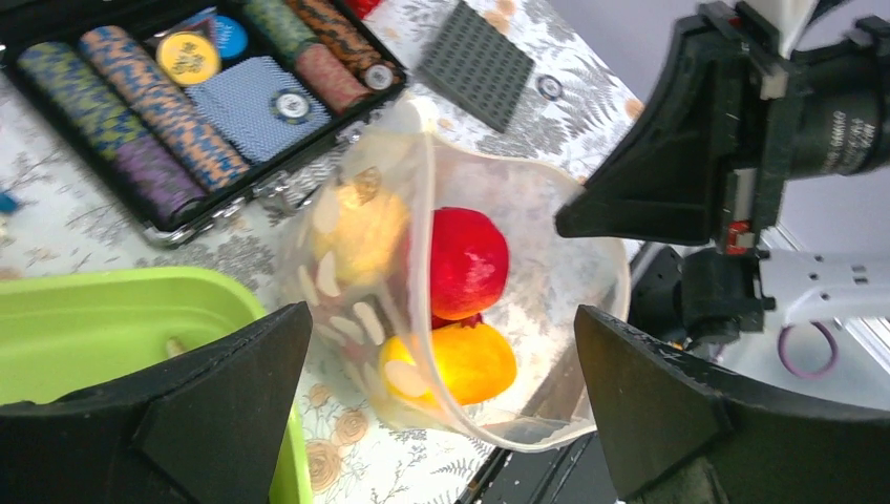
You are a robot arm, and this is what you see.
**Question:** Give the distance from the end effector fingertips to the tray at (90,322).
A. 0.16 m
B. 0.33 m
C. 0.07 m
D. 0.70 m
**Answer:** B. 0.33 m

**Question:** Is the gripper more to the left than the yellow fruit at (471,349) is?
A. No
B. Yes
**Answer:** B. Yes

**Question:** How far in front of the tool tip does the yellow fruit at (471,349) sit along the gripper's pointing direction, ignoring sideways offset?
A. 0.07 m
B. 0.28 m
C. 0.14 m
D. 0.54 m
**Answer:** A. 0.07 m

